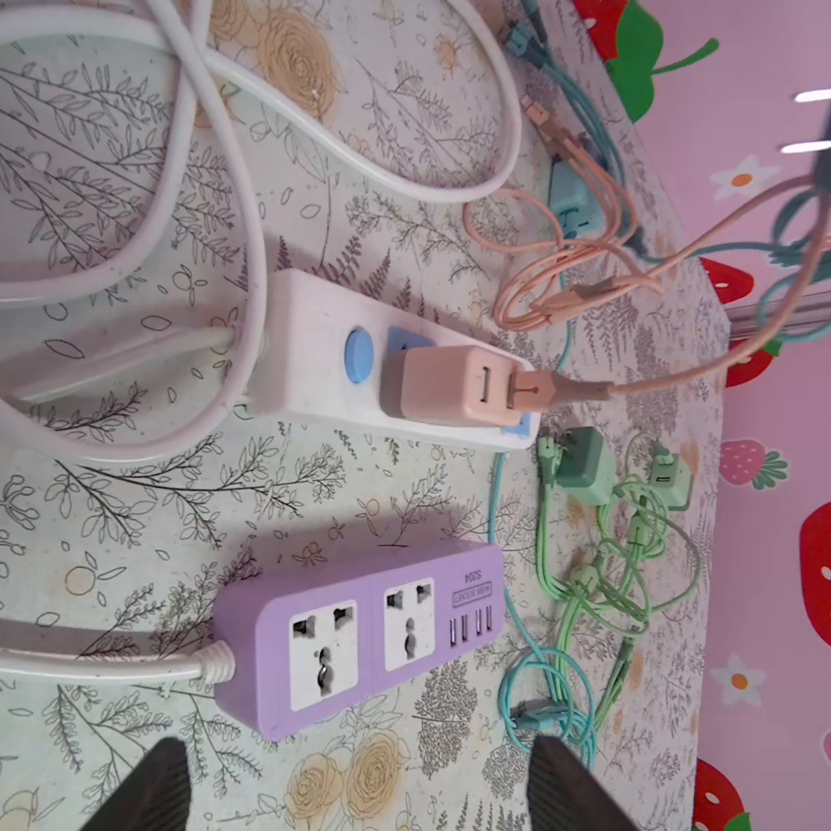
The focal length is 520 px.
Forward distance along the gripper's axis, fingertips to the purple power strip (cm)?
9.4 cm
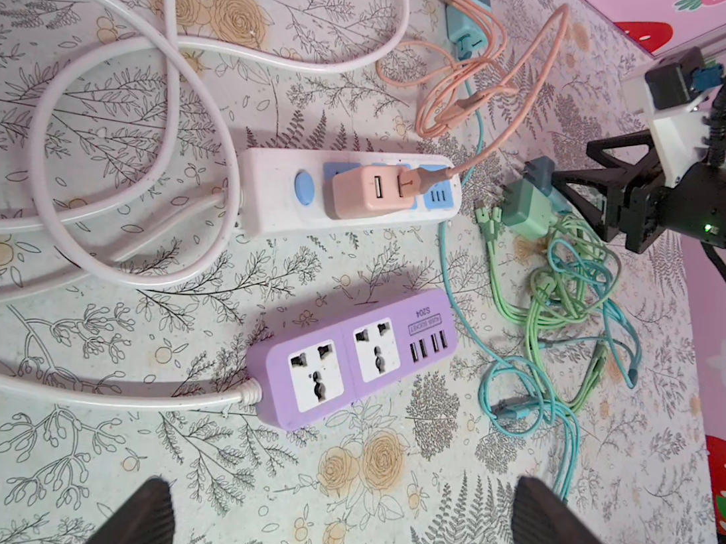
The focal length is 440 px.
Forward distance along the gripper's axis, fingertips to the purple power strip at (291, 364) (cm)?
14.9 cm
